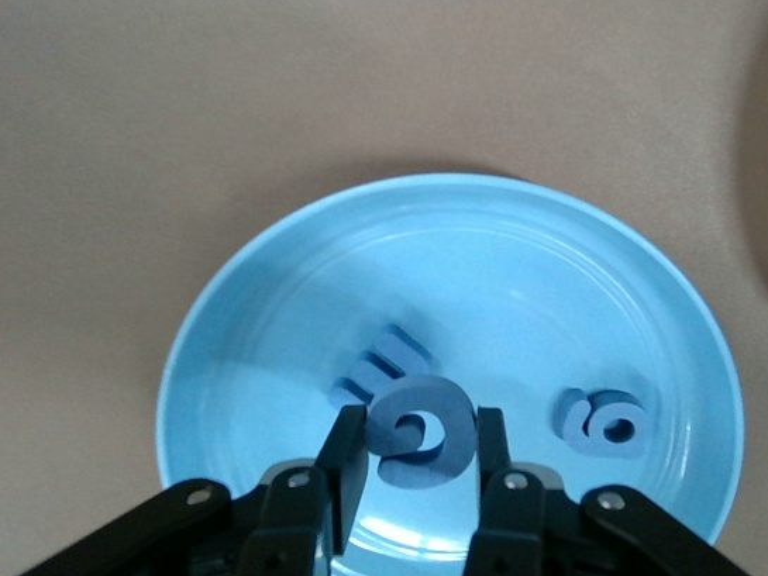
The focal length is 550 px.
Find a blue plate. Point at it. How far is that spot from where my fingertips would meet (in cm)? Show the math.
Where the fingertips would meet: pixel (421, 454), depth ≈ 16.4 cm
Blue plate: pixel (533, 295), depth ≈ 19.2 cm
Forward = object depth − fingertip depth = 19.2 − 16.4 = 2.8 cm
Right of the fingertips ≈ 3.8 cm
Down from the fingertips ≈ -4.6 cm
Straight-line distance = √(forward² + right² + down²) = √(2.8² + 3.8² + (-4.6)²) = 6.6 cm
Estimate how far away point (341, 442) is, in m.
0.140
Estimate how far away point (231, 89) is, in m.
0.179
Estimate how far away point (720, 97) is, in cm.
18.0
